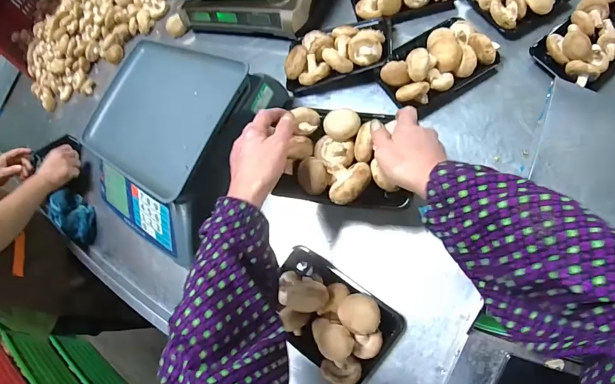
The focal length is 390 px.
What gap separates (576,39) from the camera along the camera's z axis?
0.459m

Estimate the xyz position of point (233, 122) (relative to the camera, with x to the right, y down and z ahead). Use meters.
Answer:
(-0.121, -0.109, 0.605)

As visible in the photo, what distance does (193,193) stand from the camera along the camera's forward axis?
565 millimetres

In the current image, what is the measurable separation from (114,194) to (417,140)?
1.905 ft

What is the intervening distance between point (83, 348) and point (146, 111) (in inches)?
58.06

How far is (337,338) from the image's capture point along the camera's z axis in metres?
0.456

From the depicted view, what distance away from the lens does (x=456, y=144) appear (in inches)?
21.84

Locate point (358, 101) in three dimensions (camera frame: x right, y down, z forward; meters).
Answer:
(0.084, -0.153, 0.636)

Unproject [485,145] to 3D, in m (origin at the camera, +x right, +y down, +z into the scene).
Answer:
(0.264, -0.070, 0.532)

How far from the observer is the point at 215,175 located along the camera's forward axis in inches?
23.72

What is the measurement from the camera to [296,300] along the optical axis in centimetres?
49.3

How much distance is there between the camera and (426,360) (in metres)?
0.475

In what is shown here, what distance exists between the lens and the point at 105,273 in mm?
679

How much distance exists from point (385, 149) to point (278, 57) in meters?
0.476

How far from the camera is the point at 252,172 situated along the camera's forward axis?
1.372 ft
